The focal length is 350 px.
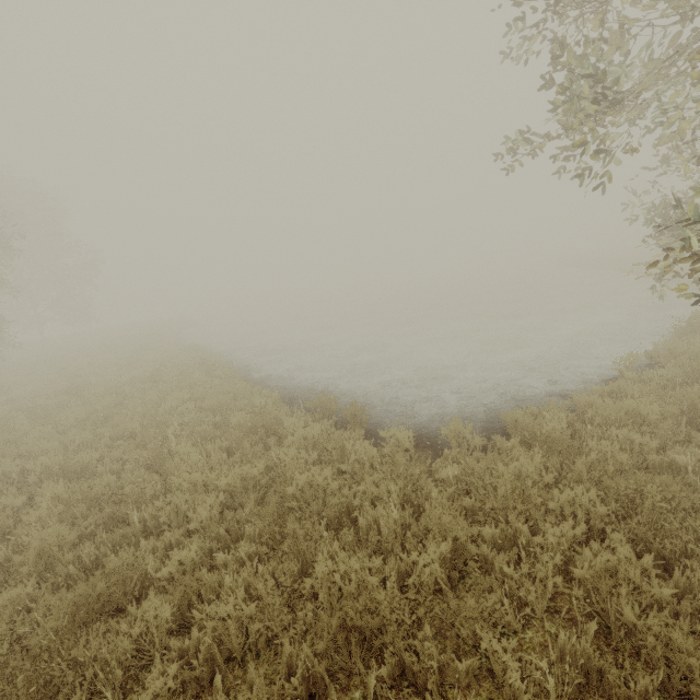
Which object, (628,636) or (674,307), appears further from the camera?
(674,307)

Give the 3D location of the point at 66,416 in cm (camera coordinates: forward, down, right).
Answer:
(945, 179, -767)

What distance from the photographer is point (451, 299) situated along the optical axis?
1191 inches

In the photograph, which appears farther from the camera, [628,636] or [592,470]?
[592,470]

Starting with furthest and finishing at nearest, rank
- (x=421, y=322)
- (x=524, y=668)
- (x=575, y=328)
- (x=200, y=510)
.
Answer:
1. (x=421, y=322)
2. (x=575, y=328)
3. (x=200, y=510)
4. (x=524, y=668)

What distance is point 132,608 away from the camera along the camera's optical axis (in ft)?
10.2

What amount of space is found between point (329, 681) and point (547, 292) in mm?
27822

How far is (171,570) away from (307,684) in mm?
1809

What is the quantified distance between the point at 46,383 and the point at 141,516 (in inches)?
464

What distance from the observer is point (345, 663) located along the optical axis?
2.78 meters

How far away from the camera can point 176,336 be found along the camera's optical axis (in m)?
27.6

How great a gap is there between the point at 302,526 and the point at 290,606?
729mm

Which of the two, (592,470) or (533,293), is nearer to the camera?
(592,470)

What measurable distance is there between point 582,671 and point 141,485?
543 centimetres

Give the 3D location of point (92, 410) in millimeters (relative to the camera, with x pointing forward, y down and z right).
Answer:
(9633, 1671, -7089)

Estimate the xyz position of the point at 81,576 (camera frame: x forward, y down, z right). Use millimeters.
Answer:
(4004, 2596, -3072)

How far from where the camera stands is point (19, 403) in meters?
11.2

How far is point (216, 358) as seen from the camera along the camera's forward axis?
13.2m

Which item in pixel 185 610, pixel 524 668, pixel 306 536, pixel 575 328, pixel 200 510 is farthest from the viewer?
pixel 575 328

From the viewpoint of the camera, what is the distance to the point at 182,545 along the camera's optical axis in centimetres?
409

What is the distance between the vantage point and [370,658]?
9.48 feet
